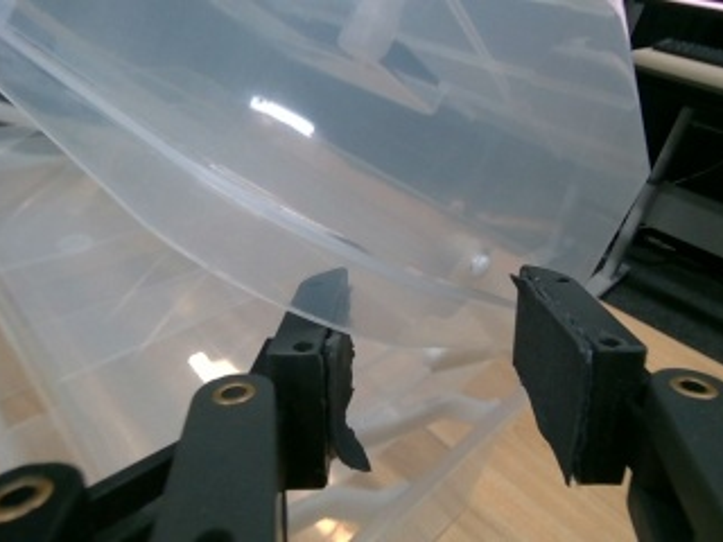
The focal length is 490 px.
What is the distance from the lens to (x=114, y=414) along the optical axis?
282 mm

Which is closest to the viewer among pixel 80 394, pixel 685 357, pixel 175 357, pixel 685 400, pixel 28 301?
pixel 685 400

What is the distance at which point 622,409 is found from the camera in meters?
0.07

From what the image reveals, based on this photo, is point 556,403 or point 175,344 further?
point 175,344

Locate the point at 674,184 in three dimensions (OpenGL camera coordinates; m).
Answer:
(0.941, 0.262, -1.409)

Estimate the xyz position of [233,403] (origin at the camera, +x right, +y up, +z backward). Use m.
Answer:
(-0.017, -0.018, -0.068)

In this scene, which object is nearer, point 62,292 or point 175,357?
point 175,357

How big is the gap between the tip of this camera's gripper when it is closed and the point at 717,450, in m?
0.06

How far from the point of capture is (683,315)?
5.002 feet

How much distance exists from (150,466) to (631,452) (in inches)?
2.75

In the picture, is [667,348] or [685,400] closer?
[685,400]

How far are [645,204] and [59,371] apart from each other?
5.141 feet

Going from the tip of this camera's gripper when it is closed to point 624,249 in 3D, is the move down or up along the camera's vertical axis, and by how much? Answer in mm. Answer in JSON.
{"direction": "up", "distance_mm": 76}

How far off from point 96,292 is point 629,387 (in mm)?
369

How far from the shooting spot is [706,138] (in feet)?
4.87

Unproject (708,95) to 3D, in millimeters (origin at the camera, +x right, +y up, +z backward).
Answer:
(630, 318, -845)

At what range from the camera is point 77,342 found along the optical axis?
1.052 feet

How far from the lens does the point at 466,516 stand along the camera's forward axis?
254 millimetres

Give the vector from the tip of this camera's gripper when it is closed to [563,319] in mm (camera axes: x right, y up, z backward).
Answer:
(18, -2, 29)

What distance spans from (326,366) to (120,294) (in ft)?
1.08

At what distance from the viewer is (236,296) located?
0.38 meters

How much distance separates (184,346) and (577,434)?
29.2 cm

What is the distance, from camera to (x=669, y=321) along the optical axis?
4.883 ft

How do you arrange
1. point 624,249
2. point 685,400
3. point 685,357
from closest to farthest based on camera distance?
point 685,400
point 685,357
point 624,249

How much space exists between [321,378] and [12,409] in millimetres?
280

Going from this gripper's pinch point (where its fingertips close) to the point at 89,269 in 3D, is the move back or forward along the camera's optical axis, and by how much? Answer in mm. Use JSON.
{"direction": "forward", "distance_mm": 269}

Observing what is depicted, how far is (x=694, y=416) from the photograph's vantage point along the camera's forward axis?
0.06m
